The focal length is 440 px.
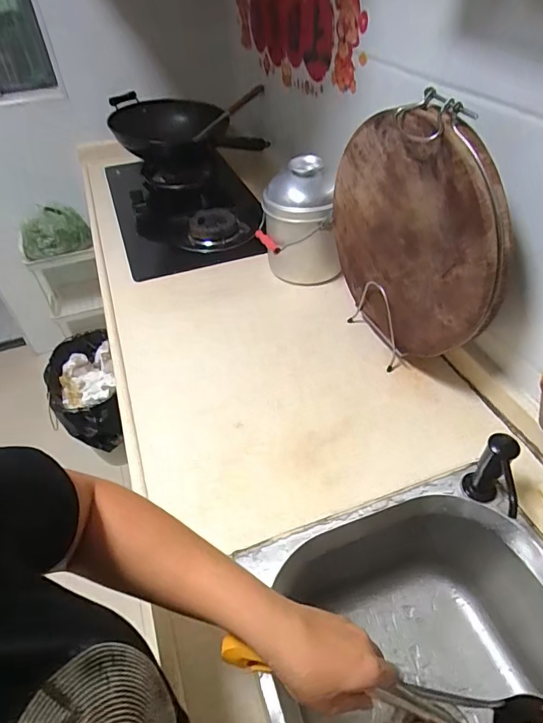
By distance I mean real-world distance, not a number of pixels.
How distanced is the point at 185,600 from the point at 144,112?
1591 millimetres

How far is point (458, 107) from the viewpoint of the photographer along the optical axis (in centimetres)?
54.6

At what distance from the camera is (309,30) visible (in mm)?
1032

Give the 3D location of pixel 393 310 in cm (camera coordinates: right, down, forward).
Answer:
(21.4, -9.0, 76.9)

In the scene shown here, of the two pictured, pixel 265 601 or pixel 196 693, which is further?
pixel 196 693

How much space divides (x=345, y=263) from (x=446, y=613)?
0.618 m

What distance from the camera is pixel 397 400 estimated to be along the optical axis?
74.3 centimetres

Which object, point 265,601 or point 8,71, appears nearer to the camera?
point 265,601

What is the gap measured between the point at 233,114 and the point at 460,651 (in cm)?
155.4

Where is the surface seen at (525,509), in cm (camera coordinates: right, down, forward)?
(34.9, 20.4, 59.9)

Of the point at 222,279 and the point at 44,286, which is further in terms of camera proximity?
the point at 44,286

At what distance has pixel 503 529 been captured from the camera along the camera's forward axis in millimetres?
595

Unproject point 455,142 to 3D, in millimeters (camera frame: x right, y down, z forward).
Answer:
(225, -268, 533)

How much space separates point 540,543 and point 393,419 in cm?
25.2

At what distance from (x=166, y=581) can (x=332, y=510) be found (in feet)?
1.005

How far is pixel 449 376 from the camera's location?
0.765 m

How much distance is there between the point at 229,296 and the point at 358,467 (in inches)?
20.65

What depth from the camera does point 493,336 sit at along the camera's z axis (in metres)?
0.691

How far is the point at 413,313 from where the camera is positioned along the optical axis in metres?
0.721

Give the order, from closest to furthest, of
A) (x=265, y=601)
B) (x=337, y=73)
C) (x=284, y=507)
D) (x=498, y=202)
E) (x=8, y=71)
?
1. (x=265, y=601)
2. (x=498, y=202)
3. (x=284, y=507)
4. (x=337, y=73)
5. (x=8, y=71)

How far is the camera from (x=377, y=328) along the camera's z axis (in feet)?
2.773

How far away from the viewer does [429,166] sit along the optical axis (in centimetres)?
60.5

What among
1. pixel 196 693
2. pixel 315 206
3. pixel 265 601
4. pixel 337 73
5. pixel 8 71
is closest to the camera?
pixel 265 601
